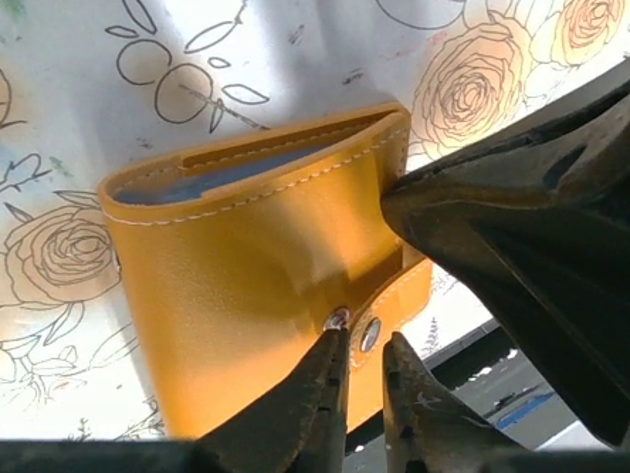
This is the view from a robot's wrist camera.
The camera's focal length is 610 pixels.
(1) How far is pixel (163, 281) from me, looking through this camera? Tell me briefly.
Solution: I'd estimate 13 centimetres.
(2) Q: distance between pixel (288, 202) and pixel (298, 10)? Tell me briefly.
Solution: Straight line: 4 centimetres.
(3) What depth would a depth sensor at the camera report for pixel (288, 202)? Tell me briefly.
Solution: Roughly 13 centimetres.
